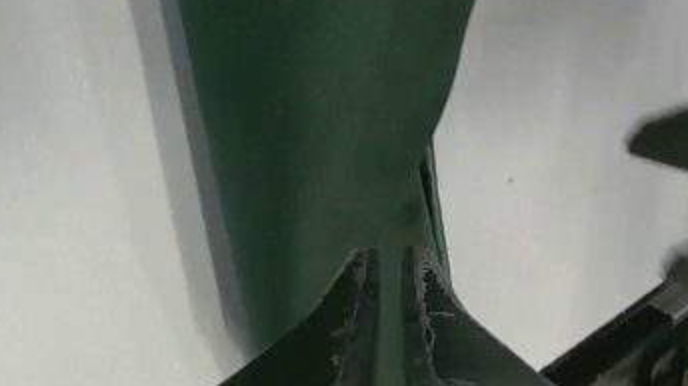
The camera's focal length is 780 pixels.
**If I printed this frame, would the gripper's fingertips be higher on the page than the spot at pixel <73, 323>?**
yes

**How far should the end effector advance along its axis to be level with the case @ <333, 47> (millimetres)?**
56 mm

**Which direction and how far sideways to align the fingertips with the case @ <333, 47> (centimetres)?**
1.3 cm left

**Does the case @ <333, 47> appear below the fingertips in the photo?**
no

